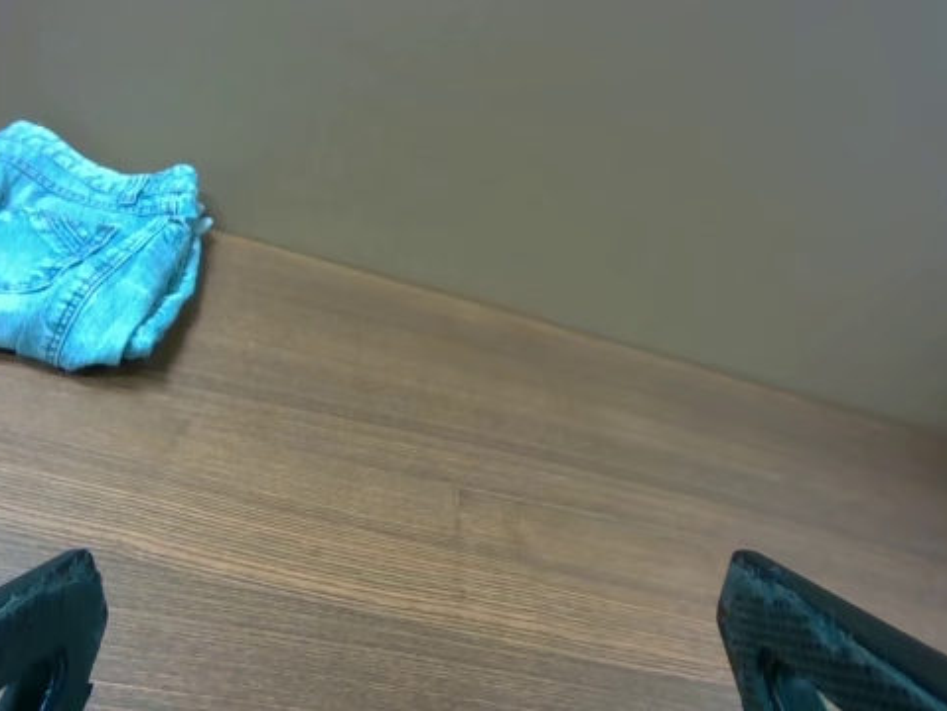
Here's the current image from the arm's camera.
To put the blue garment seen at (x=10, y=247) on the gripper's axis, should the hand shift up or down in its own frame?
down
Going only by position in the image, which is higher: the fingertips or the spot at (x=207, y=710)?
the fingertips
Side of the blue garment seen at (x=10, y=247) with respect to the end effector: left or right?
left
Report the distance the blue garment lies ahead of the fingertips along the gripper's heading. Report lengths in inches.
13.5
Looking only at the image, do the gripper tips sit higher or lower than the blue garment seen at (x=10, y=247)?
lower
